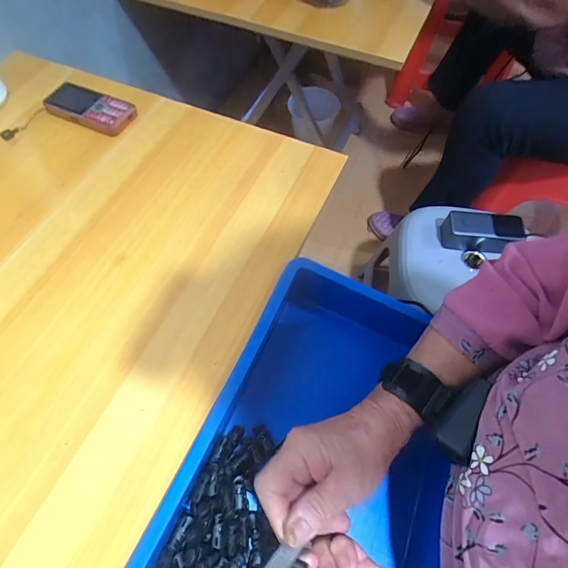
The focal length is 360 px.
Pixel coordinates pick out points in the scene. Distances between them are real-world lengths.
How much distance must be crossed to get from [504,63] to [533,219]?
489 millimetres

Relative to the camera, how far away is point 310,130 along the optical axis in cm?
110.8

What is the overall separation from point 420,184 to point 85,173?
112.7cm

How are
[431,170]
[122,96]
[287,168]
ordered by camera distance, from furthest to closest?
1. [431,170]
2. [122,96]
3. [287,168]

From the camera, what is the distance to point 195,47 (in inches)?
42.36

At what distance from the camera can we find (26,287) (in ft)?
1.306

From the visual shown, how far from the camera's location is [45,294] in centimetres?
39.4

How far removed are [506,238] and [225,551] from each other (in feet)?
2.106

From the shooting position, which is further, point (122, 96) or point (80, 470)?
point (122, 96)

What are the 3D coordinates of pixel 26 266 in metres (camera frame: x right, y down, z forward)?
(-0.293, -0.020, 0.411)

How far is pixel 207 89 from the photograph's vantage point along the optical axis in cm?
124.1

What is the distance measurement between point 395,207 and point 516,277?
1.070 metres

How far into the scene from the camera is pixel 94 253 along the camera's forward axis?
422 millimetres

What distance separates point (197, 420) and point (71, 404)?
0.395 feet

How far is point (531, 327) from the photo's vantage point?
313 millimetres

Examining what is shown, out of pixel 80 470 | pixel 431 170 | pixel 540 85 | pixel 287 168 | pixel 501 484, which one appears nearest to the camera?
pixel 501 484

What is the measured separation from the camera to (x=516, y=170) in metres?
0.837

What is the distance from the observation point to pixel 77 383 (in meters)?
0.351

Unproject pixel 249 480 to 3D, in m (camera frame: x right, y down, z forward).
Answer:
(-0.034, 0.193, 0.354)

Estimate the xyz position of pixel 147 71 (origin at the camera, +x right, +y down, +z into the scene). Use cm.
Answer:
(-33.9, -52.5, 89.6)

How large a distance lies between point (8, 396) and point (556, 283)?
507 mm

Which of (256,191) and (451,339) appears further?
(256,191)

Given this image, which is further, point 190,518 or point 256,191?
point 256,191
